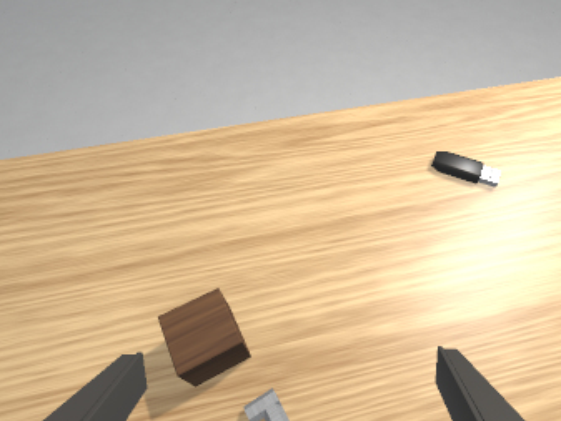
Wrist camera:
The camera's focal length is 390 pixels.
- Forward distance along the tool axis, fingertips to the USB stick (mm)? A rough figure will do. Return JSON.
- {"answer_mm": 145}
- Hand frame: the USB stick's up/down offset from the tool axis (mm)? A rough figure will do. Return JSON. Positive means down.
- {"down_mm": -45}
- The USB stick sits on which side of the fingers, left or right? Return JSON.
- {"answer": "right"}
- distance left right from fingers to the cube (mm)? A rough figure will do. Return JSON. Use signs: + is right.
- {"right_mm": -43}
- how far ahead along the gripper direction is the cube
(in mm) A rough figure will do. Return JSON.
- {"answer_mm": 49}
